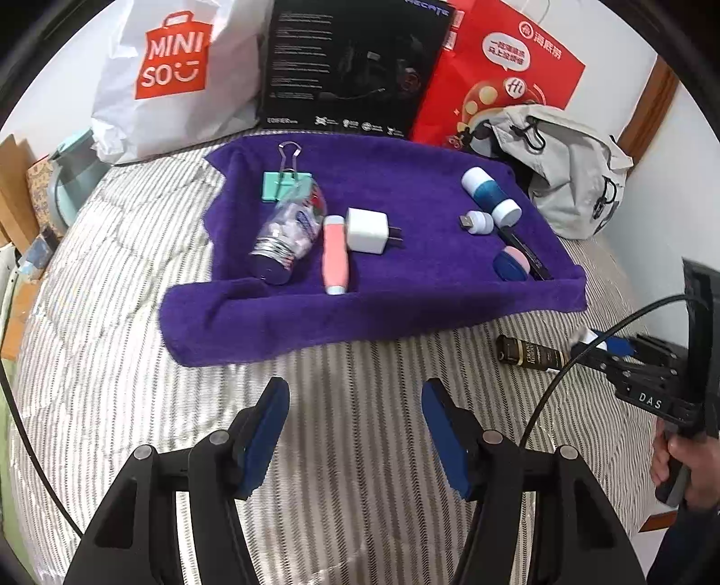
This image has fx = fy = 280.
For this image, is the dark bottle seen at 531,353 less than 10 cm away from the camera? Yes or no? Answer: No
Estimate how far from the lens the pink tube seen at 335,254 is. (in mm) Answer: Roughly 182 mm.
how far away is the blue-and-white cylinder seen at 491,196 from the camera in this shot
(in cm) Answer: Depth: 25.8 cm.
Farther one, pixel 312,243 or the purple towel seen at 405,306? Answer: Pixel 312,243 is the more distant one.
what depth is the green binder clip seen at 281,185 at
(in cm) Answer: Somewhere near 21.6 cm.
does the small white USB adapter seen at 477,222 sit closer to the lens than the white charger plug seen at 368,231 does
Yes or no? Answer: No
